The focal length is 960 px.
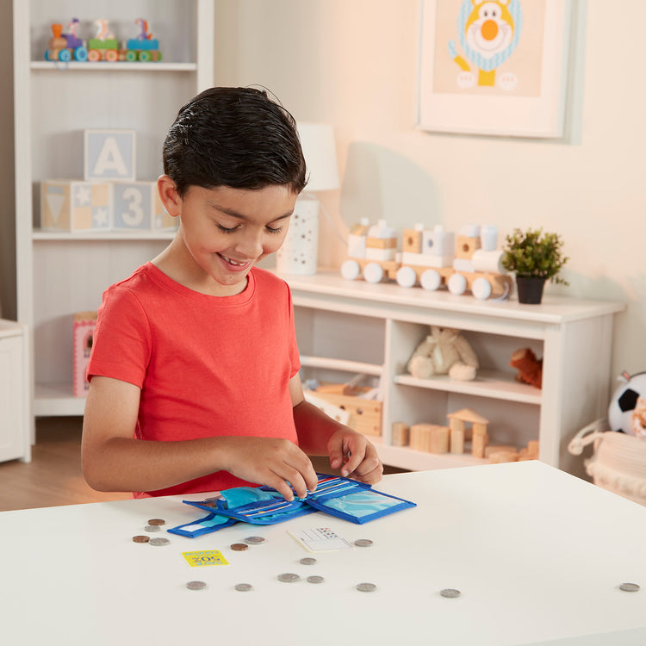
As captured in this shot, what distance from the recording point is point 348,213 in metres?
3.54

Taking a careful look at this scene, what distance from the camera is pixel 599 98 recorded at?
114 inches

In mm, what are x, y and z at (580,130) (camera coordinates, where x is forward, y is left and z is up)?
(2943, -788, 590)

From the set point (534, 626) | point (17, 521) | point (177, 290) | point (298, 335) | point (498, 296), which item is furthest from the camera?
point (298, 335)

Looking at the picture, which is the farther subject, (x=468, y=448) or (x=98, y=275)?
(x=98, y=275)

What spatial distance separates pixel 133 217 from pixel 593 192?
1.68 meters

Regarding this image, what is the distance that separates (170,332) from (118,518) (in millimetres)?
268

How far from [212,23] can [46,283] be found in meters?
1.15

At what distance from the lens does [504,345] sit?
317cm

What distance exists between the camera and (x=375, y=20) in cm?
340

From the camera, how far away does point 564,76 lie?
9.62 ft

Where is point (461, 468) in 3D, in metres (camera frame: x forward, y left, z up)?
(1.33, -0.19, -0.20)

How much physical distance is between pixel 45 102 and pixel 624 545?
305cm

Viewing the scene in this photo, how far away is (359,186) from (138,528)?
2.56 metres

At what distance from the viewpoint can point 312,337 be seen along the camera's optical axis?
143 inches

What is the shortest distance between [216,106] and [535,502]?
0.62 meters

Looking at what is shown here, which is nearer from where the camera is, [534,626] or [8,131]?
[534,626]

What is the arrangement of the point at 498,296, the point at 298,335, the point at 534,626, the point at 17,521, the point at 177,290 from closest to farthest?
the point at 534,626 < the point at 17,521 < the point at 177,290 < the point at 498,296 < the point at 298,335

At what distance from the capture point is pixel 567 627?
2.79 ft

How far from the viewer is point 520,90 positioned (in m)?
3.03

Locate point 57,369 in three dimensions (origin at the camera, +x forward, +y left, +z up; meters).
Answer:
(3.73, 1.03, -0.18)

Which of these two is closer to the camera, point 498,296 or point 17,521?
point 17,521

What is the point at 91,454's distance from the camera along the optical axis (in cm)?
115
